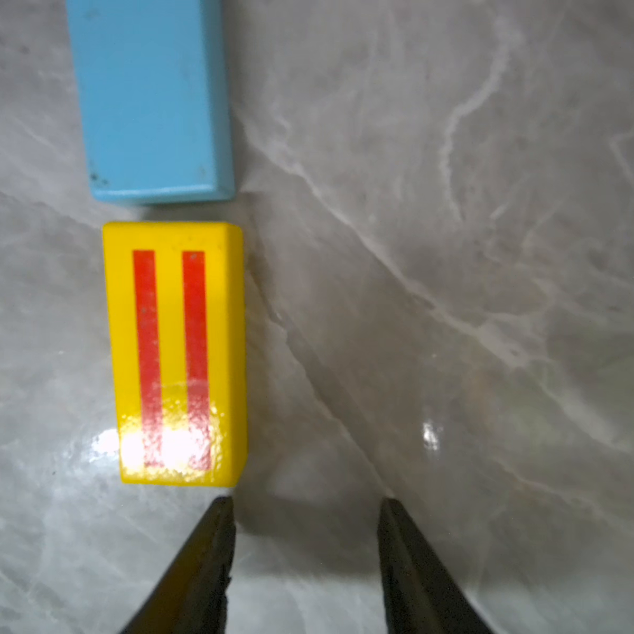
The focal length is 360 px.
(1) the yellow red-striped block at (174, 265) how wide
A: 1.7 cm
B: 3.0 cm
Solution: B: 3.0 cm
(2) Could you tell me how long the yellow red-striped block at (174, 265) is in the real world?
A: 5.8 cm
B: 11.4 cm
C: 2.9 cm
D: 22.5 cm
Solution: A: 5.8 cm
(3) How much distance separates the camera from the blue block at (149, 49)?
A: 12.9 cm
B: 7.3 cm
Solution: B: 7.3 cm
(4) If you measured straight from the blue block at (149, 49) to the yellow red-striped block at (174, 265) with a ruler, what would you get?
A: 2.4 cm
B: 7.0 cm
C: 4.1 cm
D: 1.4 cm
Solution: C: 4.1 cm
